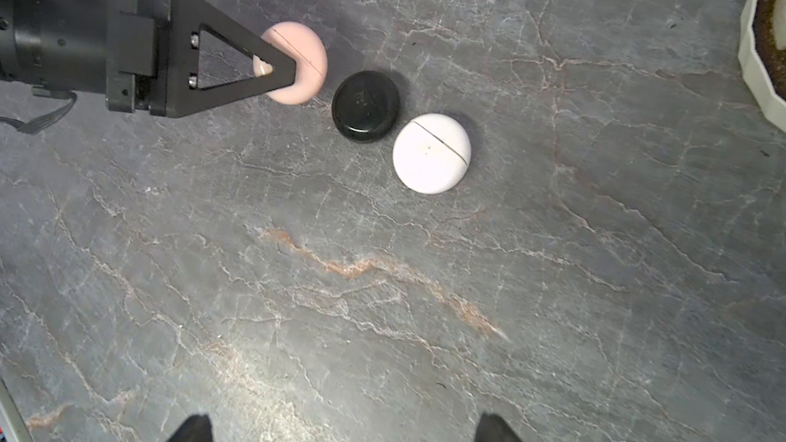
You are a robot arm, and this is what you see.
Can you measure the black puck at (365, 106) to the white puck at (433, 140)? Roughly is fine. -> 5 centimetres
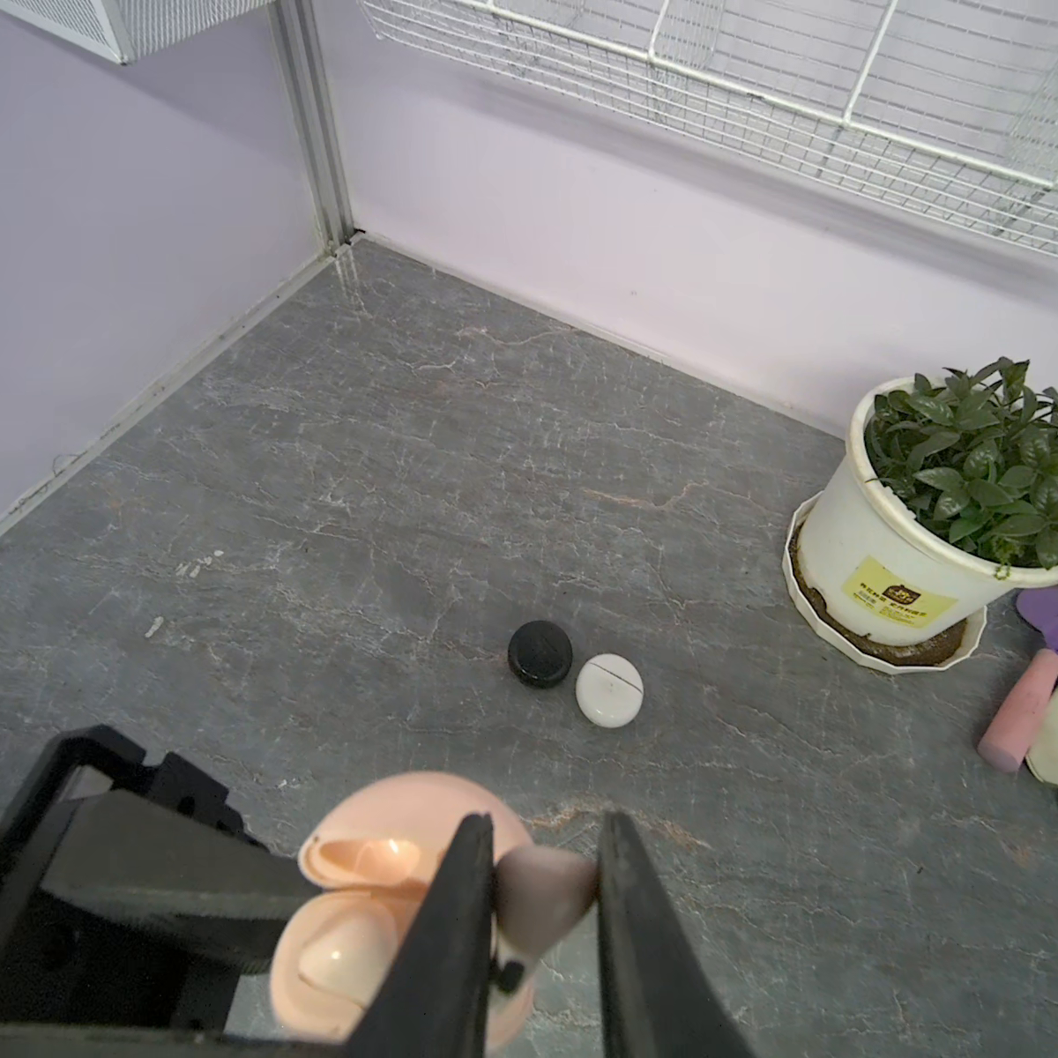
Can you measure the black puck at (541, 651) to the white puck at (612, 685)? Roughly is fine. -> 6 centimetres
